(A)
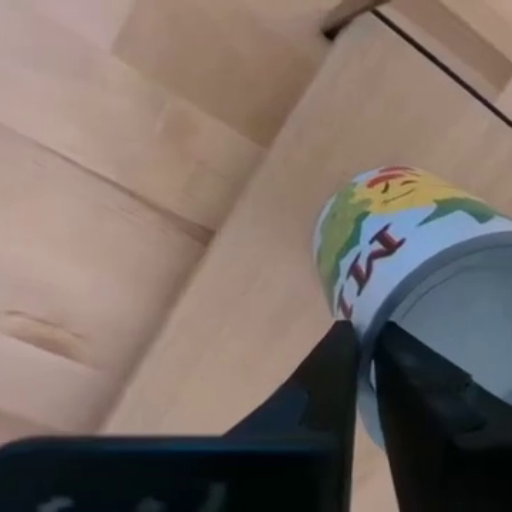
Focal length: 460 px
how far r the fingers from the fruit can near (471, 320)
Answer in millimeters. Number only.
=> 27
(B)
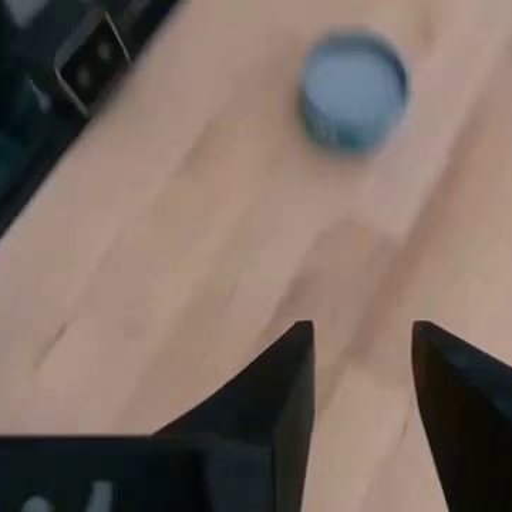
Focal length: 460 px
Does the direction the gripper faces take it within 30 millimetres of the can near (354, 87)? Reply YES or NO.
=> NO
